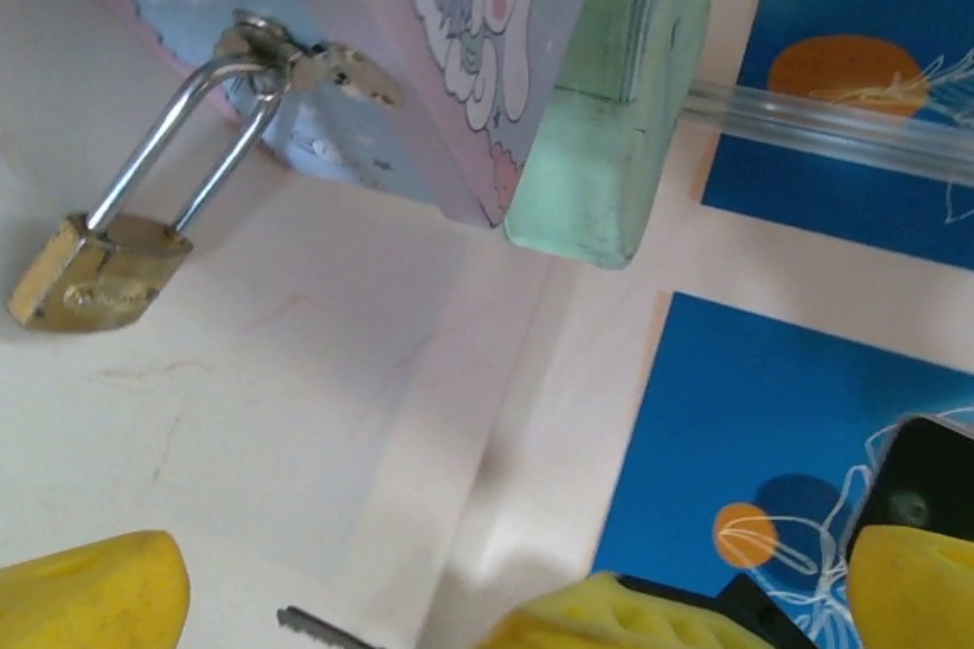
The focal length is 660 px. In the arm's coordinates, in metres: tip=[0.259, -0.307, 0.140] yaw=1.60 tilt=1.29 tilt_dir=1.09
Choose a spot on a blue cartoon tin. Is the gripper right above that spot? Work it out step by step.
Blue cartoon tin: pixel (470, 15)
Spot straight below the gripper: left of the picture
Gap right in the picture ≈ 0.100 m
Gap up in the picture ≈ 0.018 m
Picture right, in the arm's axes = (cos(yaw), sin(yaw)) = (cos(1.60), sin(1.60)) = (-0.029, 1.000)
Picture up, in the arm's axes = (-sin(yaw), cos(yaw)) = (-1.000, -0.029)
Move = gap right · picture right + gap up · picture up = 0.100 · (-0.029, 1.000) + 0.018 · (-1.000, -0.029) = (-0.021, 0.099) m
New position = tip + move = (0.259, -0.307) + (-0.021, 0.099) = (0.238, -0.208) m
Distance to move = √((-0.021)² + 0.099²) = 0.101 m
Lined up (within 0.02 m)? 0.101 ≥ 0.02, so no
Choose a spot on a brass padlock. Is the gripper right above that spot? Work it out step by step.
Brass padlock: pixel (101, 271)
Spot straight below the gripper: left of the picture
Gap right in the picture ≈ 0.030 m
Gap up in the picture ≈ -0.007 m
Picture right, in the arm's axes = (cos(yaw), sin(yaw)) = (cos(1.60), sin(1.60)) = (-0.029, 1.000)
Picture up, in the arm's axes = (-sin(yaw), cos(yaw)) = (-1.000, -0.029)
Move = gap right · picture right + gap up · picture up = 0.030 · (-0.029, 1.000) + (-0.007) · (-1.000, -0.029) = (0.006, 0.030) m
New position = tip + move = (0.259, -0.307) + (0.006, 0.030) = (0.265, -0.277) m
Distance to move = √(0.006² + 0.030²) = 0.031 m
Lined up (within 0.02 m)? 0.031 ≥ 0.02, so no
